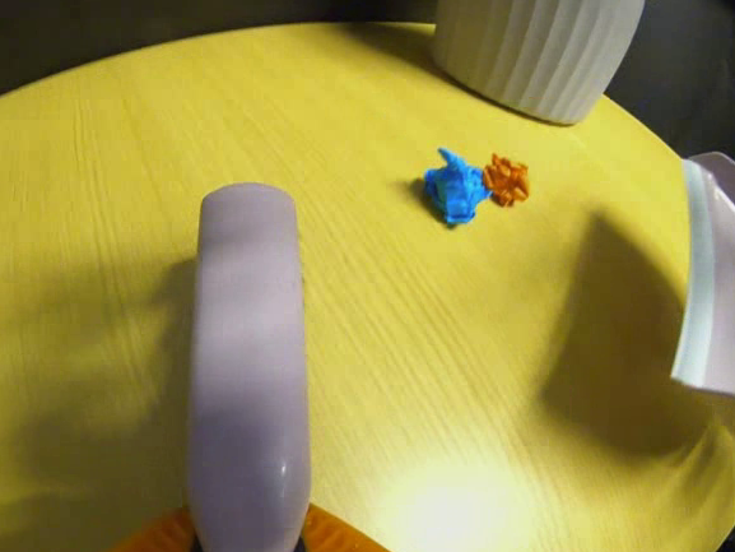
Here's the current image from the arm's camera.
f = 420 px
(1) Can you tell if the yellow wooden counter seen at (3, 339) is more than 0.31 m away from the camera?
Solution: no
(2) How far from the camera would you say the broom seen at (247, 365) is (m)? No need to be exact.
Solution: Estimated at 0.10 m.
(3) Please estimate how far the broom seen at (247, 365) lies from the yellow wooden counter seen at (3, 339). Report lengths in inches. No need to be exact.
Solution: Around 6 in.
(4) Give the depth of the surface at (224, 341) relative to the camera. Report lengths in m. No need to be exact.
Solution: I'd estimate 0.10 m.
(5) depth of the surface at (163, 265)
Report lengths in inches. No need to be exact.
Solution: Roughly 7 in.
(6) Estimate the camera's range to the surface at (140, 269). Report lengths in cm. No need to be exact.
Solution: 18 cm or so.
